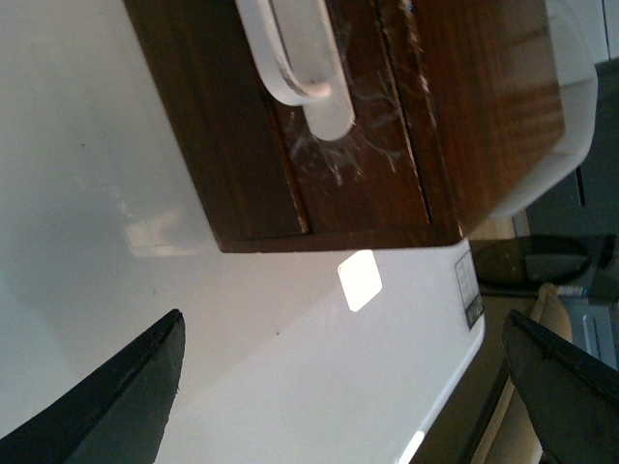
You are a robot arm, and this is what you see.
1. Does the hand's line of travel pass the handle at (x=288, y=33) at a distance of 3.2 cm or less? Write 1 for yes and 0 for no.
0
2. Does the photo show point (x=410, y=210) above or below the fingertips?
above
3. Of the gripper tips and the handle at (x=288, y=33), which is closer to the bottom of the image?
the gripper tips
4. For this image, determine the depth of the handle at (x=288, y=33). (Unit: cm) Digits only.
18.5
